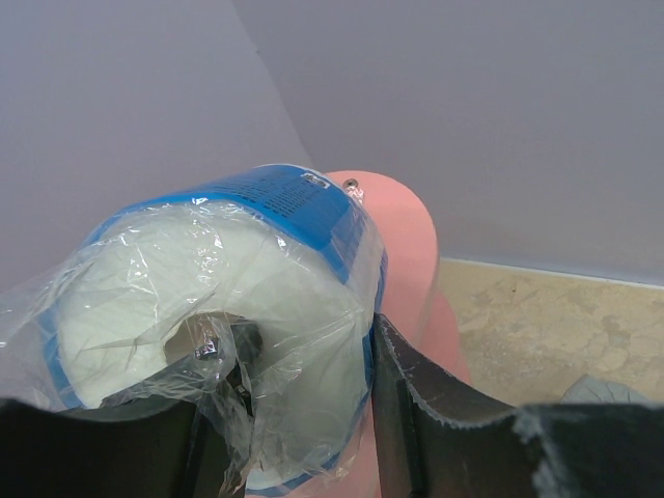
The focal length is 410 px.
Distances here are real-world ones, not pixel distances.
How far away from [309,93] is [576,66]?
29.7cm

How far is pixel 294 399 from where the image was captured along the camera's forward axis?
123mm

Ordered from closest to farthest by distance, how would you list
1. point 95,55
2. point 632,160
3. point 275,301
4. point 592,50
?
point 275,301, point 95,55, point 592,50, point 632,160

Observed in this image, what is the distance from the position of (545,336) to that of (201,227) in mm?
571

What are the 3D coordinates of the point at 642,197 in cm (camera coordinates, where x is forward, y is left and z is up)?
(46.0, -35.0, 6.3)

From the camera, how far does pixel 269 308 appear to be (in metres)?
0.118

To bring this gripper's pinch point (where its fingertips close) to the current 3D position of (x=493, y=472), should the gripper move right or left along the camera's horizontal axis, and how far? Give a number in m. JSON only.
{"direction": "right", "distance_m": 0.019}

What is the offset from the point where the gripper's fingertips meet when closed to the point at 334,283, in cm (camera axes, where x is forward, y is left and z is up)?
(-3.1, -0.7, 1.5)

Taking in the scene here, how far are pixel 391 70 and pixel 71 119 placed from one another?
0.314 metres

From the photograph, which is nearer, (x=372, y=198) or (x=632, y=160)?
(x=372, y=198)

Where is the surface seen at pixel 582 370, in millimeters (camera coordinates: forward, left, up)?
(527, -321, -156)

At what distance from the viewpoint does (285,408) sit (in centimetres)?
12.2

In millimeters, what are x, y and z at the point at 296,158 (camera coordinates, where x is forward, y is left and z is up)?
(595, 62, 138)

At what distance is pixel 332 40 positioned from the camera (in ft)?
1.445

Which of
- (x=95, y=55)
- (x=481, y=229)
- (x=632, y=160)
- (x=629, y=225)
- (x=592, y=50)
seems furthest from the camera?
(x=481, y=229)

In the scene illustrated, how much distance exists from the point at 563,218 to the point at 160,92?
50.4cm

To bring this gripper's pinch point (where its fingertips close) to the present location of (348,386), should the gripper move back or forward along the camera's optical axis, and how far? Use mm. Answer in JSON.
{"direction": "back", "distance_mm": 26}

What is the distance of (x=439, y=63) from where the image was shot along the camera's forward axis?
16.42 inches

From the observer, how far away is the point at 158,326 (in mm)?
122

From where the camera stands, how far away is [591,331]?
0.549 metres

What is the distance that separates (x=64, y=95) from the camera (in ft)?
1.004

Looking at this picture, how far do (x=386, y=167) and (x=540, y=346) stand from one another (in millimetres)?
331

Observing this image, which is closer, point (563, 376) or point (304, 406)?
point (304, 406)

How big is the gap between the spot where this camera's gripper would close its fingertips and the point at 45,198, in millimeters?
272

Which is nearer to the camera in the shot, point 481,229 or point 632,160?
point 632,160

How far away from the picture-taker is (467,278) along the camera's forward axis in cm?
65.5

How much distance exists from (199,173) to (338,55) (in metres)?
0.204
